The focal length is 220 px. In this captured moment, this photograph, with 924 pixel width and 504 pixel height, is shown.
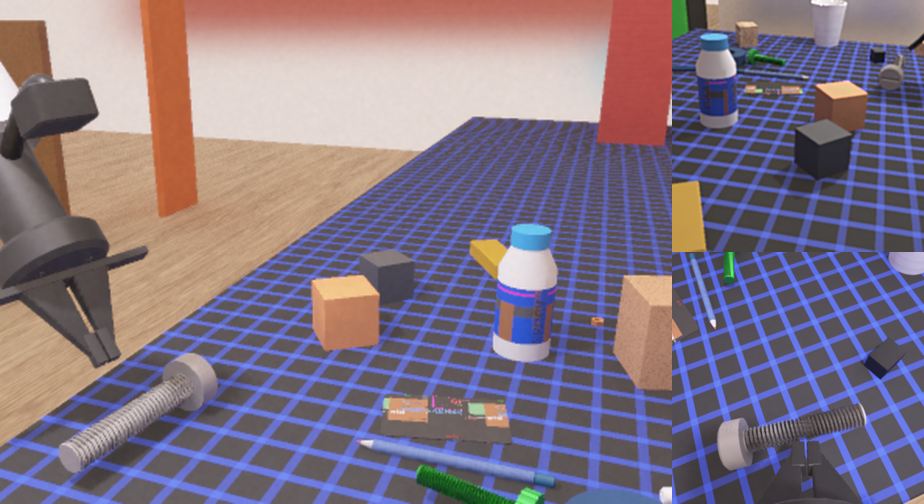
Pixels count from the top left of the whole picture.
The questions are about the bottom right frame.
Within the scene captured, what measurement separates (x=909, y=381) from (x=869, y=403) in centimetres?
4.5

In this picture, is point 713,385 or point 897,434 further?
point 713,385

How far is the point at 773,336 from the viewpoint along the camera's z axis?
0.773 ft

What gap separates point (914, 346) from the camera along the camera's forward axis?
8.68 inches

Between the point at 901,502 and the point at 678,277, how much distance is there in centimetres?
33.5

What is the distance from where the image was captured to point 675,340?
240 millimetres

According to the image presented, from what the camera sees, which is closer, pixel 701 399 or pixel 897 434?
pixel 897 434

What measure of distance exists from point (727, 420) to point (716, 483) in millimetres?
53

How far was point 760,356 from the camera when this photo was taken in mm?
227

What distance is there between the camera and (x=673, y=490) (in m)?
0.18

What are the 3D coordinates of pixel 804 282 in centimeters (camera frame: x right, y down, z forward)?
(0.8, -11.3, 26.1)

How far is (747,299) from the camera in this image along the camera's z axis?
257 mm

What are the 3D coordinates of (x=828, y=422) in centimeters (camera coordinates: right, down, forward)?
(2.3, 3.5, 17.0)

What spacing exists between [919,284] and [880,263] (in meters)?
0.05

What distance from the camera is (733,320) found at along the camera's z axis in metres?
0.25

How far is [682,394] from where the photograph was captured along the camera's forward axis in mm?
217

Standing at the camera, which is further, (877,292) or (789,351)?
(877,292)
